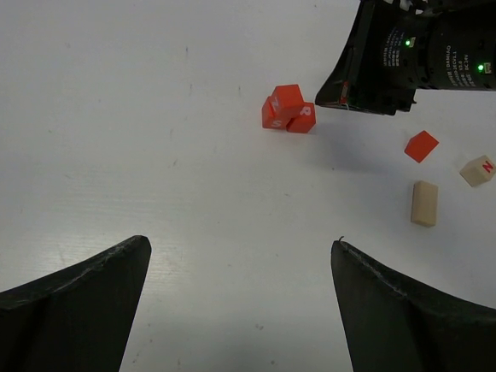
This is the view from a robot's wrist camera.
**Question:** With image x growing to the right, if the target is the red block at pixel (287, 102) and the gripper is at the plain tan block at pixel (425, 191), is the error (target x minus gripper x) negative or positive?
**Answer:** negative

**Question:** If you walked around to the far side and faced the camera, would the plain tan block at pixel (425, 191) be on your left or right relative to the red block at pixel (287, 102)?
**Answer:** left

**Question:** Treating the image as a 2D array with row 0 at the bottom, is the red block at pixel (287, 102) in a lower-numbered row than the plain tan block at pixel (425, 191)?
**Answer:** no

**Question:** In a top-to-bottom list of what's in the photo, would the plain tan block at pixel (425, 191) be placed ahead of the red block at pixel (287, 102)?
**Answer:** no

